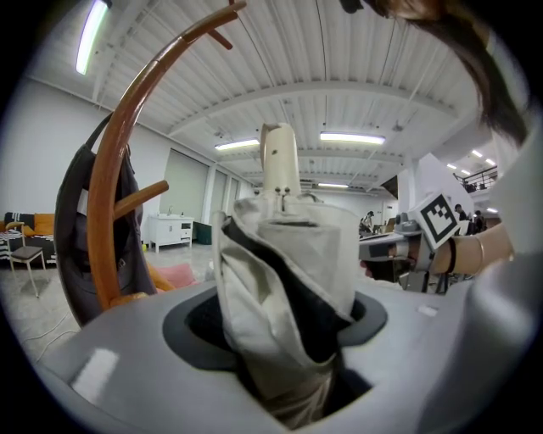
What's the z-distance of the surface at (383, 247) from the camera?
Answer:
15.2 cm.
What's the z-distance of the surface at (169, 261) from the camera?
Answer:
183.0 cm.
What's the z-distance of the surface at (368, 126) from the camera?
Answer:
175.2 cm.
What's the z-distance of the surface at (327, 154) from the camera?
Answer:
293.0 cm.
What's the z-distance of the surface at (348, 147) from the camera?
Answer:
264.0 cm.
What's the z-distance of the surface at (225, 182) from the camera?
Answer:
456.0 cm.
